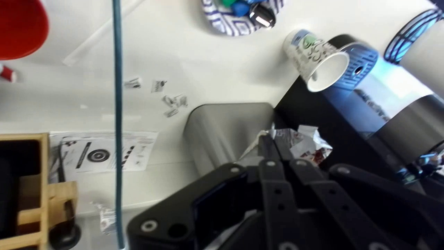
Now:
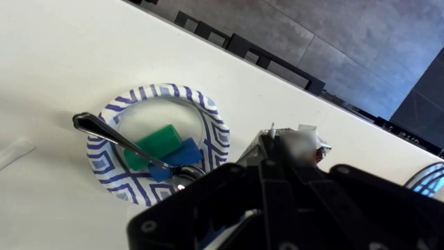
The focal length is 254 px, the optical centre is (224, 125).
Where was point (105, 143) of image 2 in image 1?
out of view
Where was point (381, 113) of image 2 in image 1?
out of view
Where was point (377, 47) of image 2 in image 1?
out of view
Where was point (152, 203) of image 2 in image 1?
[234, 34]
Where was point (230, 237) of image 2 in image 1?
on the gripper
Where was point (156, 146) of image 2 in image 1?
out of view
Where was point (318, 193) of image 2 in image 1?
on the gripper
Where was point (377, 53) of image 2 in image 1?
out of view
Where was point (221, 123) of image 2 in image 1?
out of view
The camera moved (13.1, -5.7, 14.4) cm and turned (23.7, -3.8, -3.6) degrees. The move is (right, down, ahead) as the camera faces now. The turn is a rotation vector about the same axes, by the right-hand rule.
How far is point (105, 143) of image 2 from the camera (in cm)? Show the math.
Match in image 1: out of view, so can't triangulate
Depth by eye ~ 25.9 cm
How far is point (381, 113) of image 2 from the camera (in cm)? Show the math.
Match in image 1: out of view, so can't triangulate
Depth by eye ~ 175.6 cm
